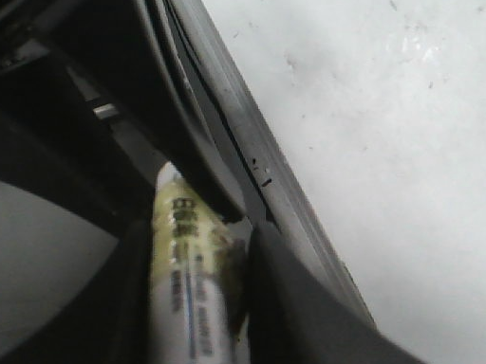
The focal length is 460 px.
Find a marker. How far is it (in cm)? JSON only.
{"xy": [185, 293], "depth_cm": 8.4}
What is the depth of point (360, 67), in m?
0.211
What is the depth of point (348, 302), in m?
0.198
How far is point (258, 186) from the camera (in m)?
0.232
